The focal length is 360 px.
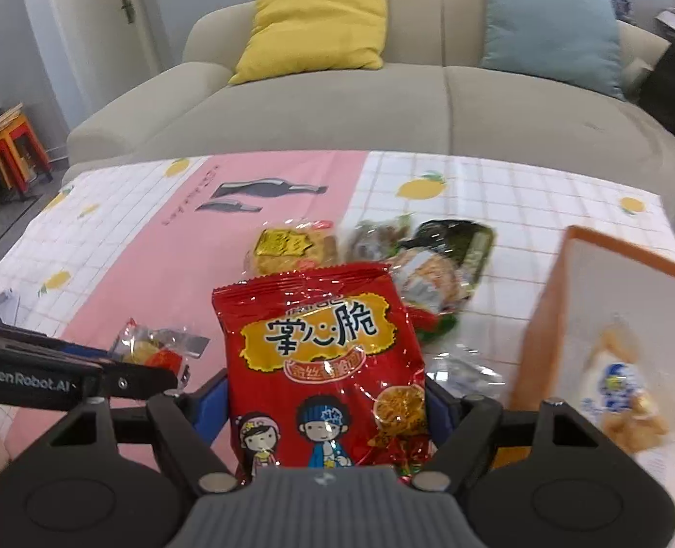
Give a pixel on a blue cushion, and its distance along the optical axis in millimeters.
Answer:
[550,23], 724 millimeters

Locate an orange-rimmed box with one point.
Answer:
(622,314)

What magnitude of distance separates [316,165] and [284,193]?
0.262 ft

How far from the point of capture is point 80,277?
1.379 feet

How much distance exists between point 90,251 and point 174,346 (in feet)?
0.92

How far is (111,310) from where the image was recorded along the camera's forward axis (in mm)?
365

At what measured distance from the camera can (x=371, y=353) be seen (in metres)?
0.13

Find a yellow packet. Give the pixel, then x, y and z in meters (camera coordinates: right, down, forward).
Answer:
(290, 251), at (-0.045, -0.022, 0.347)

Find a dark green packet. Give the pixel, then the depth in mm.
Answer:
(458,246), 346 mm

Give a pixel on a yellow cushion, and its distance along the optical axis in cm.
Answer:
(317, 28), 87.0 cm

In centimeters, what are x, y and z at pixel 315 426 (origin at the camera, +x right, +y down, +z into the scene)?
(-0.7, 5.1, 11.5)

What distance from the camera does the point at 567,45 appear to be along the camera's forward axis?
72.6 cm

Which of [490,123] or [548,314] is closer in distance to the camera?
[548,314]

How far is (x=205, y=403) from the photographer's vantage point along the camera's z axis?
0.338 ft

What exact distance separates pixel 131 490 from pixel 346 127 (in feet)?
2.15

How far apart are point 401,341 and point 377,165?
16.59 inches

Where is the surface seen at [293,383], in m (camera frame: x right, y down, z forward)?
(-0.015, 0.038, 0.123)

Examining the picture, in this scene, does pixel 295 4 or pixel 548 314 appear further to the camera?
pixel 295 4

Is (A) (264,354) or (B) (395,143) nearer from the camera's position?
(A) (264,354)

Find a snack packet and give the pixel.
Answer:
(622, 401)

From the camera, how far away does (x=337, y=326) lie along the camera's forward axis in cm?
13.7

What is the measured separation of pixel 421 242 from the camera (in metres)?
0.35

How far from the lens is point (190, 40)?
1.15 metres
